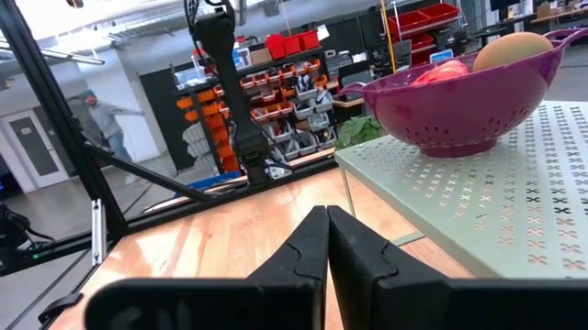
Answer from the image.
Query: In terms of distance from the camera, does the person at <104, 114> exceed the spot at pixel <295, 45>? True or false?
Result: True
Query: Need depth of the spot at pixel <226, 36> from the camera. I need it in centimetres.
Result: About 61.2cm from the camera.
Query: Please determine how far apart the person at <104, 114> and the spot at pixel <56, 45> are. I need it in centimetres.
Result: Somewhere around 105.1cm.
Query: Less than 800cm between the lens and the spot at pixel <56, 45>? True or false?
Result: True
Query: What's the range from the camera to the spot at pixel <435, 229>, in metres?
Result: It's 0.170m away.
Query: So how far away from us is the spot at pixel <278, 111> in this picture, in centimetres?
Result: The camera is 231.4cm from the spot at pixel <278, 111>.
